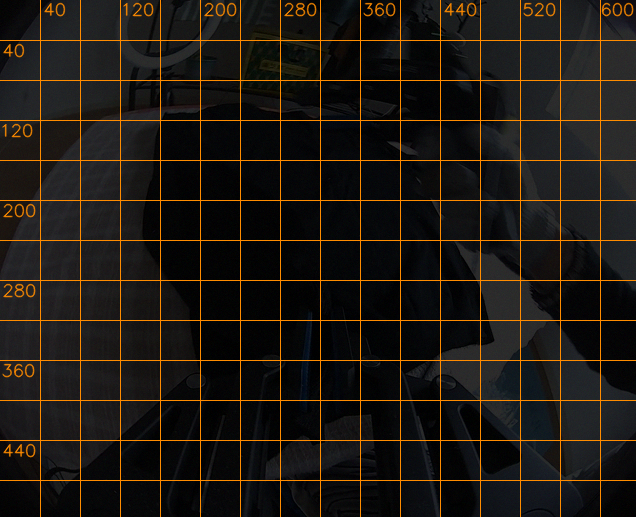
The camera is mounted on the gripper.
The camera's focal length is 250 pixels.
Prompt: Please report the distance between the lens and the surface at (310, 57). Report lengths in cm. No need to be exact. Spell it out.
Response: Seventy-six centimetres.

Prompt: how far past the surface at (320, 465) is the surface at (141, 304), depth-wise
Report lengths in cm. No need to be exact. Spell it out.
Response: Three centimetres.

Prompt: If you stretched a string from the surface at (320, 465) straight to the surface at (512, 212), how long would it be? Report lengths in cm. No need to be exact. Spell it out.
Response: Twenty-four centimetres.

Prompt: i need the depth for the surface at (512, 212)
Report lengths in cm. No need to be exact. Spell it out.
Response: Fourteen centimetres.

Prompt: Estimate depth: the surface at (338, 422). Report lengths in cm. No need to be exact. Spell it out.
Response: Sixteen centimetres.

